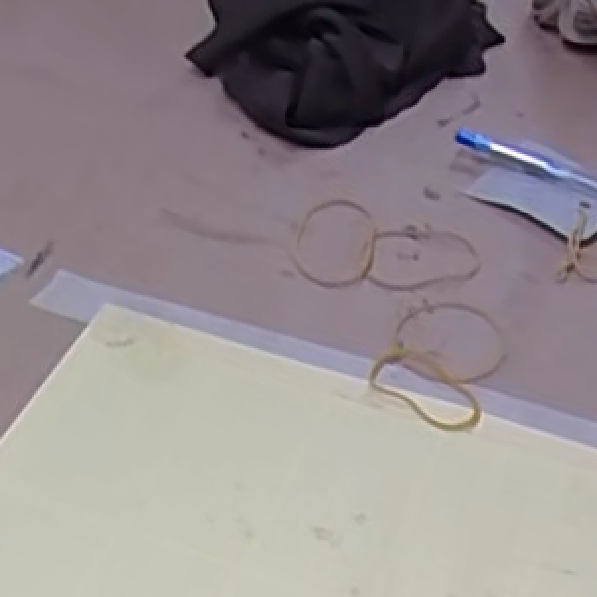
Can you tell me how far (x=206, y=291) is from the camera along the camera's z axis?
1.588 feet

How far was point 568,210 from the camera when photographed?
511 mm

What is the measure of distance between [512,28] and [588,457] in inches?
11.73

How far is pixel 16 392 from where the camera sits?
0.451 m

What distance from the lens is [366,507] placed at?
404 millimetres

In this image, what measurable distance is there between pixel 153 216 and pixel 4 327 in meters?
0.087

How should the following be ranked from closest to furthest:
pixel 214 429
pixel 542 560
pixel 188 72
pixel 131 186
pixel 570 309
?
pixel 542 560 → pixel 214 429 → pixel 570 309 → pixel 131 186 → pixel 188 72

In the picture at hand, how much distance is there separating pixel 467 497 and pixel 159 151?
0.240m

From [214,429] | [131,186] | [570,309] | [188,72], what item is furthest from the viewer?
[188,72]

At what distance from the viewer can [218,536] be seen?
1.308 feet

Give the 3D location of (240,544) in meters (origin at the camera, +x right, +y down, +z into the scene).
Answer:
(-0.021, 0.088, 0.396)

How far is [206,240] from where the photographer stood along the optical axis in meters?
0.508

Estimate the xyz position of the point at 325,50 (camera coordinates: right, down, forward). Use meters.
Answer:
(0.014, -0.124, 0.570)

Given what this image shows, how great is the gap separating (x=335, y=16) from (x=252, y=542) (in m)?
0.301

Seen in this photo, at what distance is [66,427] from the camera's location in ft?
1.402

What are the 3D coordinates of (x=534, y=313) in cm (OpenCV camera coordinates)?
(10.1, 0.6, 47.5)

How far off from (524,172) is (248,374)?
17.4cm

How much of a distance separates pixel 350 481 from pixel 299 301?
98 millimetres

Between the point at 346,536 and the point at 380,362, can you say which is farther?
the point at 380,362

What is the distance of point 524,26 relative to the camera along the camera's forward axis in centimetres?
63.5

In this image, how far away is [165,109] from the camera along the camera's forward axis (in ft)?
1.876

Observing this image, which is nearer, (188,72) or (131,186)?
(131,186)

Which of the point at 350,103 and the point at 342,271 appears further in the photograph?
the point at 350,103
